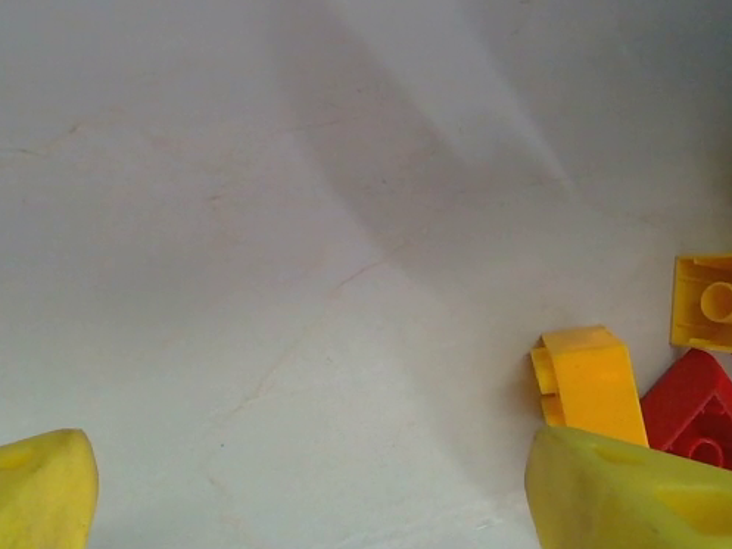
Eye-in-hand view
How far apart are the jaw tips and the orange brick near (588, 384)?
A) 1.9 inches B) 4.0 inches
B) 4.0 inches
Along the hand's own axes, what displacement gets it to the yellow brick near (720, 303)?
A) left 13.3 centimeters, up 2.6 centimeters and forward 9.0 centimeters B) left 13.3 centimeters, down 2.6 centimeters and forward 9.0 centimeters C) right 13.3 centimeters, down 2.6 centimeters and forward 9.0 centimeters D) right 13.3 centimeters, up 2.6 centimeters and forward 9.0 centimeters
C) right 13.3 centimeters, down 2.6 centimeters and forward 9.0 centimeters
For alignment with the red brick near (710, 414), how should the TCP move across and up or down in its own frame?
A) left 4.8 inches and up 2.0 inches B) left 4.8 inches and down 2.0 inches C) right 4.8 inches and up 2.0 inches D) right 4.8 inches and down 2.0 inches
D) right 4.8 inches and down 2.0 inches
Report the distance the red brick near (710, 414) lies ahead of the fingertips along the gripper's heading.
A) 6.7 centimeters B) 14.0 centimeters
A) 6.7 centimeters
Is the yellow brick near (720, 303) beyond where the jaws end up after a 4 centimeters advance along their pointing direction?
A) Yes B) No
A) Yes
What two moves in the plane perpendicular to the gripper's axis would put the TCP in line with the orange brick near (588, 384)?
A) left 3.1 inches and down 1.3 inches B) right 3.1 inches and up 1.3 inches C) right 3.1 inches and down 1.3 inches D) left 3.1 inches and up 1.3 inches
C) right 3.1 inches and down 1.3 inches
